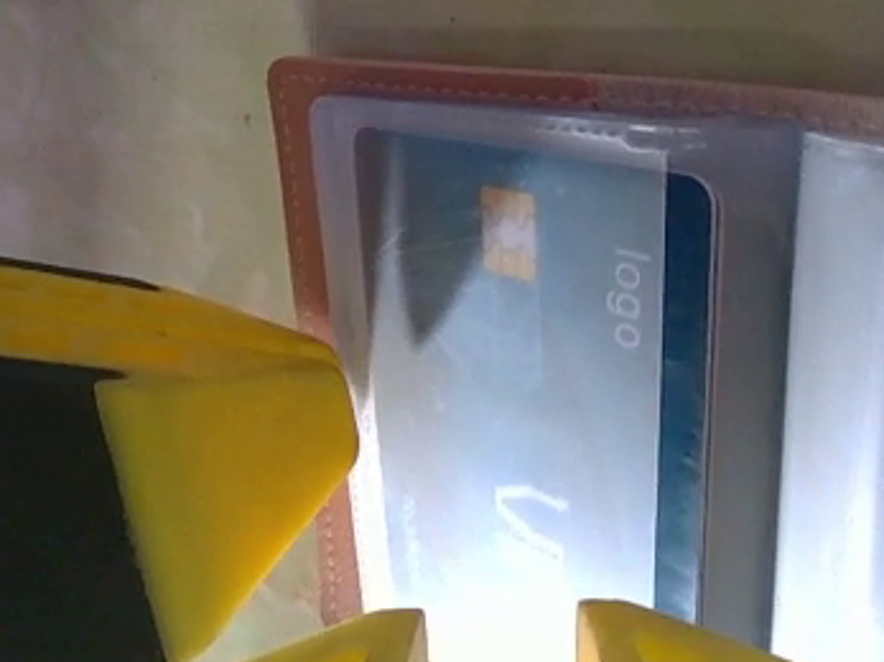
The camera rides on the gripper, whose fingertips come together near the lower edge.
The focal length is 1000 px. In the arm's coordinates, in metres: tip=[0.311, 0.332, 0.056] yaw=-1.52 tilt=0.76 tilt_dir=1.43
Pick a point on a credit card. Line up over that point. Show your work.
Credit card: at (543, 390)
Where the gripper would land: (664, 531)
Error right in the image ~ -0.017 m
Error up in the image ~ 0.013 m
Image right, in the arm's axes = (cos(yaw), sin(yaw)) = (cos(-1.52), sin(-1.52)) = (0.051, -0.999)
Image up, in the arm's axes = (-sin(yaw), cos(yaw)) = (0.999, 0.051)
Move = error right * image right + error up * image up = -0.017 * (0.051, -0.999) + 0.013 * (0.999, 0.051) = (0.012, 0.018) m
New position = tip + move = (0.311, 0.332) + (0.012, 0.018) = (0.323, 0.350) m
Distance to move = sqrt(0.012**2 + 0.018**2) = 0.022 m
Already lined up (within 0.02 m)? 0.022 >= 0.02, so no
